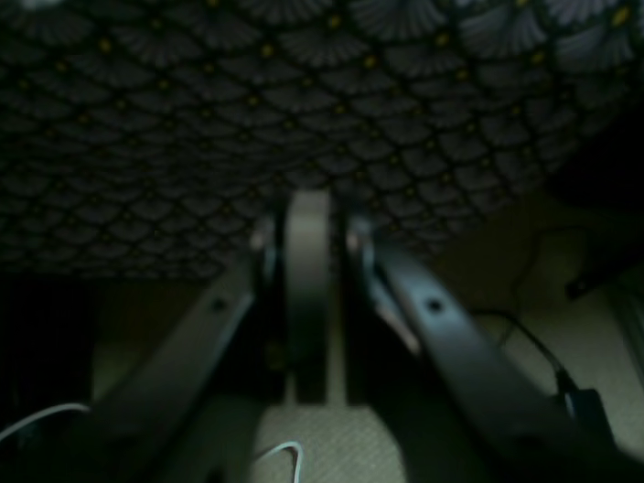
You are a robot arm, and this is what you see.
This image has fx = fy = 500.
depth of pixel <611, 331>
Use cm. Number only. 97.3
What distance is pixel <494, 17> from the camera at in cm? Number only. 16.5
i need the depth for pixel <165, 229>
Use cm. Number only. 40.3
Pixel <133, 242> vs pixel <227, 319>: is the first one farther from the camera? (yes/no) yes
I'd like the distance from the camera to pixel <643, 400>. Use cm. Number only. 91.4
how far away is pixel <544, 340> from the camera in this shot
Use cm. Number only. 93.8
